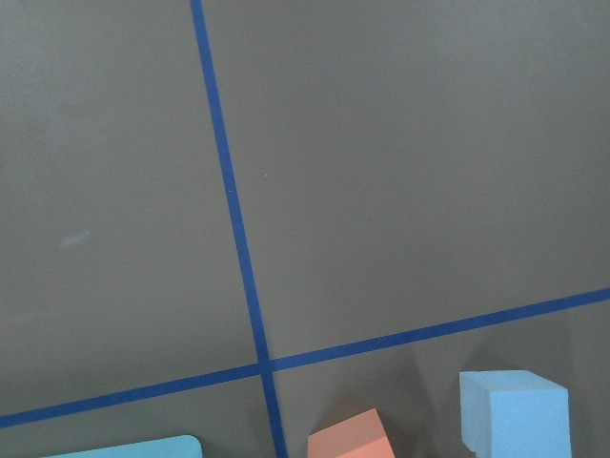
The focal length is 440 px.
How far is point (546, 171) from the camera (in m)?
0.387
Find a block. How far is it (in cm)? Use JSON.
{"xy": [516, 412], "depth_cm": 31.5}
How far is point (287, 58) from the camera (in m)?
0.387
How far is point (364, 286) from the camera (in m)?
0.381
